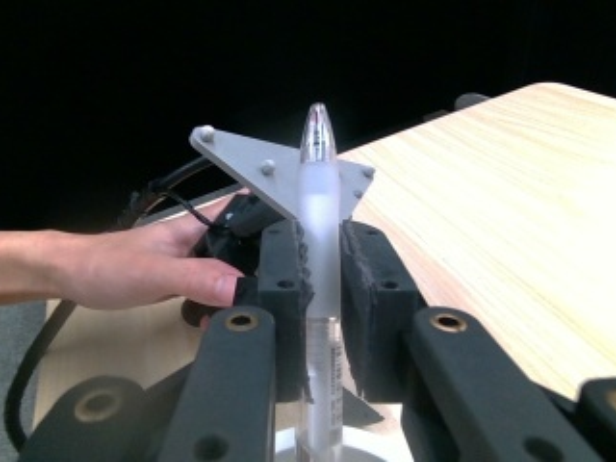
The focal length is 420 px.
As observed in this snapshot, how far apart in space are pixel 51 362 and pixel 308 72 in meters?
0.683

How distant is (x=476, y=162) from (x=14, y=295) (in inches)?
15.54

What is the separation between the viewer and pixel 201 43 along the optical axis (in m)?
0.707

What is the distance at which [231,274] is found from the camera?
19.6cm

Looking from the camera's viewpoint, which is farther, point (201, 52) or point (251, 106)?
point (251, 106)

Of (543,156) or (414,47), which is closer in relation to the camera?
(543,156)

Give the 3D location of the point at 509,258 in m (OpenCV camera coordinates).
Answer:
(0.144, 0.020, 0.310)

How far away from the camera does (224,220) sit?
0.690 feet

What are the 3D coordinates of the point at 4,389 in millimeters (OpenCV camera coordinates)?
(-821, 431, 1077)

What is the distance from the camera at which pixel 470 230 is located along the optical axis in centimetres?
34.0

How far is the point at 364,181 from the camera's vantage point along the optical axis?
20.7cm

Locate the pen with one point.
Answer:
(320, 241)

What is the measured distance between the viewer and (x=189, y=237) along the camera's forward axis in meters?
0.234

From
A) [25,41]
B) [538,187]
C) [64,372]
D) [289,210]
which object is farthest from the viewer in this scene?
[25,41]

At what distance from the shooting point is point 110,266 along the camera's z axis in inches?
8.44

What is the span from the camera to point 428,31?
0.866m

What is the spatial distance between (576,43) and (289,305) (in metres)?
1.222

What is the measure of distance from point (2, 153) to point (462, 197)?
72.7cm
